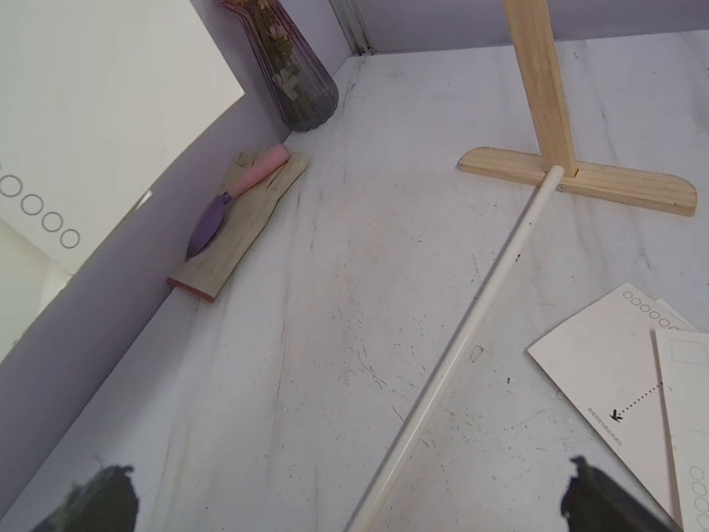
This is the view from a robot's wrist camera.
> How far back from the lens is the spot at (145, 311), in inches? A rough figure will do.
25
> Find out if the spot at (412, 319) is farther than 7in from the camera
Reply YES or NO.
YES
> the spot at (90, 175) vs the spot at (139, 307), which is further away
spot at (139, 307)
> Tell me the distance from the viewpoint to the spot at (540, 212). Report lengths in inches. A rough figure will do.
16
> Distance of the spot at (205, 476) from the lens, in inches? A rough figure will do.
17
